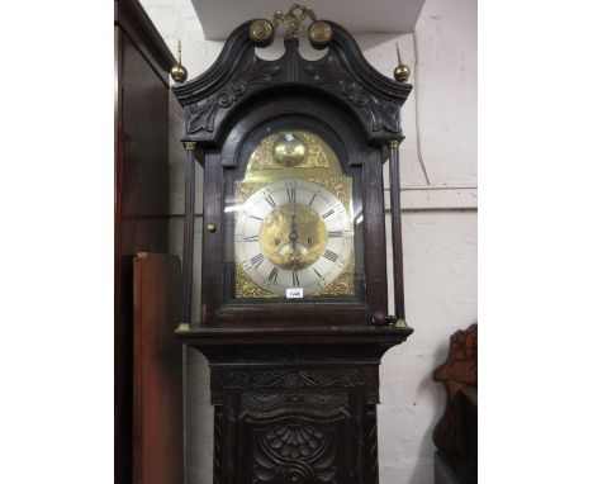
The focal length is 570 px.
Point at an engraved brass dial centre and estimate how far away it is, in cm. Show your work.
Location: (293, 237)
Endpoints: (260, 241), (326, 232)
Apparent size = √((326 - 260)² + (241 - 232)²) = 67 px
True size ≈ 17.1 cm
Distance = focal length × true size / apparent size = 570 × 17.1 / 67 = 145.5 cm
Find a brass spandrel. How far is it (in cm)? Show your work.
Location: (248, 286)
Endpoints: (235, 276), (271, 298)
Apparent size = √((271 - 235)² + (298 - 276)²) = 42 px
True size ≈ 10.9 cm
Distance = focal length × true size / apparent size = 570 × 10.9 / 42 = 147.9 cm
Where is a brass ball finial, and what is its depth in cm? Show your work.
Location: (179, 67)
Endpoints: (179, 41), (179, 81)
Apparent size = 81 - 41 = 40 px
True size ≈ 10.3 cm
Distance = focal length × true size / apparent size = 570 × 10.3 / 40 = 146.8 cm
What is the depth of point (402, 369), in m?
1.80
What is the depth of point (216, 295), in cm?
144.2
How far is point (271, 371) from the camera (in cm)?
144.1
